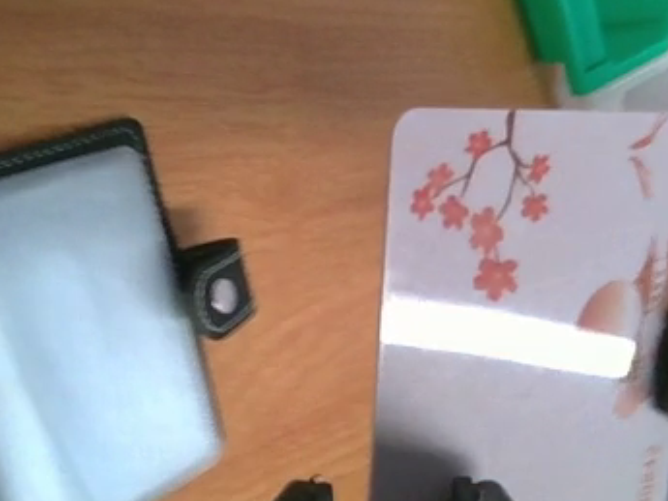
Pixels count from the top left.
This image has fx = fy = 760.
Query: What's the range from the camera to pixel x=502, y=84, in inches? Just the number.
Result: 17.1
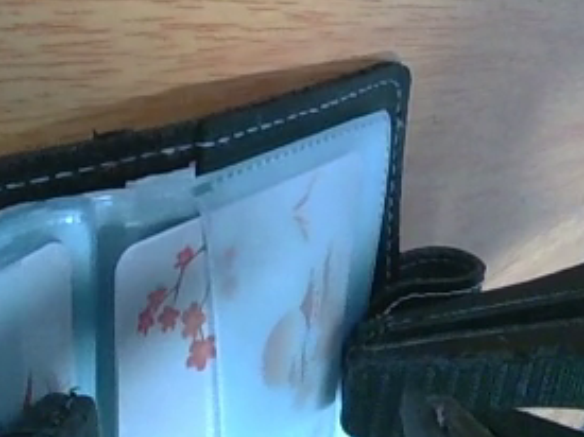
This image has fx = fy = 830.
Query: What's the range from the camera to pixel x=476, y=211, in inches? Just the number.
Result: 7.9
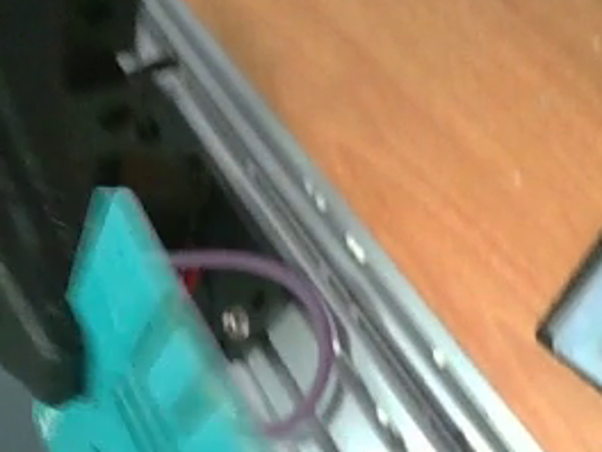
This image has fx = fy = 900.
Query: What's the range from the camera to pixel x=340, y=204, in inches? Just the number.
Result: 17.3
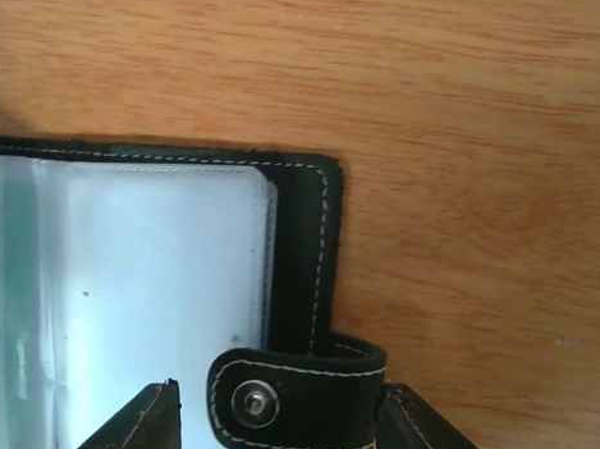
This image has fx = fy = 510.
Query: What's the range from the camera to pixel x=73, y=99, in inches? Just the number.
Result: 5.1
